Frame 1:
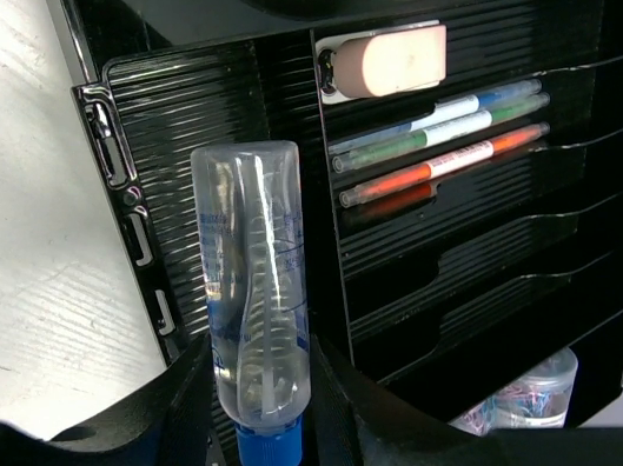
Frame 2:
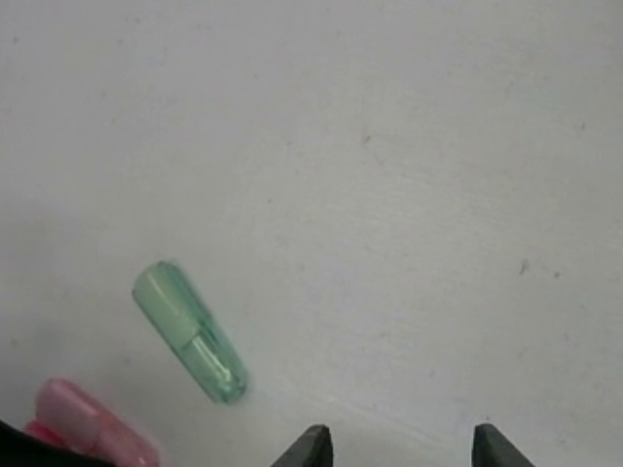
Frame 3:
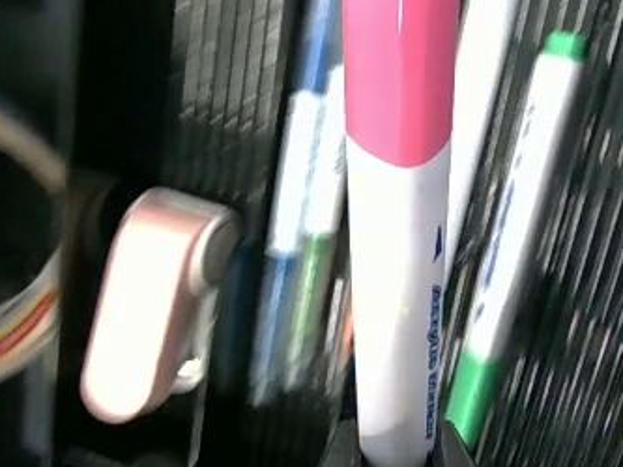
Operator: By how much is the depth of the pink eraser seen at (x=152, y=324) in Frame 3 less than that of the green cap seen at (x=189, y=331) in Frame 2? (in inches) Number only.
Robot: 6
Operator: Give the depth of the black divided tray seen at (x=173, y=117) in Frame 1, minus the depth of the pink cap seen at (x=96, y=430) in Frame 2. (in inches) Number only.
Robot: -8
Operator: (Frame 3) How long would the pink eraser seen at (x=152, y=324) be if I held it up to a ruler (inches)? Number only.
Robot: 3
